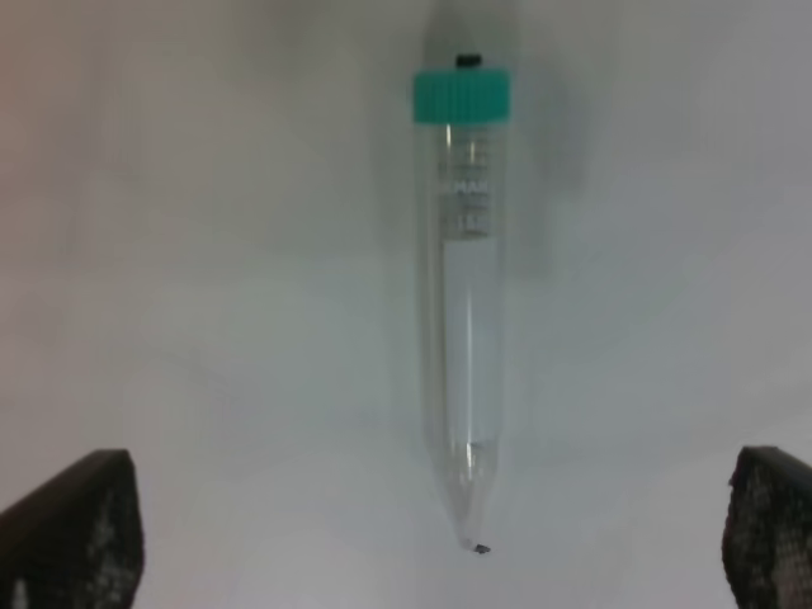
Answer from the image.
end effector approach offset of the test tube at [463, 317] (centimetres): 8
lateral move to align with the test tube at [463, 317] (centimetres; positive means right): 1
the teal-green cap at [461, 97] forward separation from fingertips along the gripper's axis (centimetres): 8
